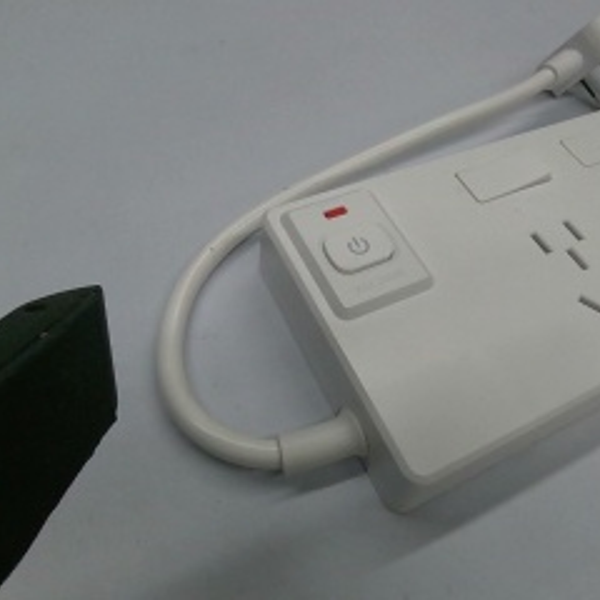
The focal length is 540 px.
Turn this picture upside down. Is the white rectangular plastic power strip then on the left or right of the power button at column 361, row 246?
Left.
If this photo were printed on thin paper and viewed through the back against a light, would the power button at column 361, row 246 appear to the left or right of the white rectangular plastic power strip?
Right.
